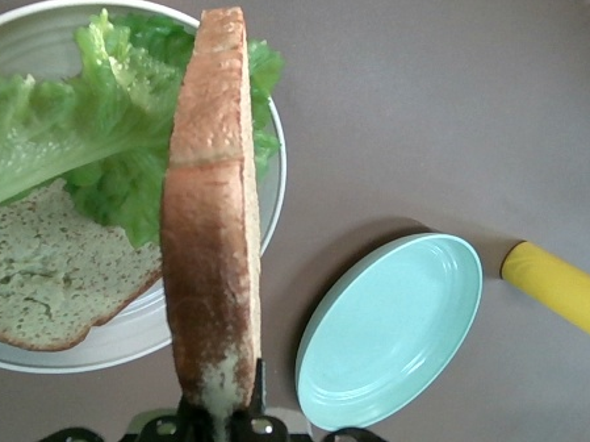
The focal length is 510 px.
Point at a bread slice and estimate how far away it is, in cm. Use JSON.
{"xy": [210, 205], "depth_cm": 10.2}
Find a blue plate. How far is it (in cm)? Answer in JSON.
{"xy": [392, 321], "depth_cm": 46.5}
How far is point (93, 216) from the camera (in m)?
0.247
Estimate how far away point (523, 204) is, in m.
0.504
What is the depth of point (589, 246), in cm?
62.3
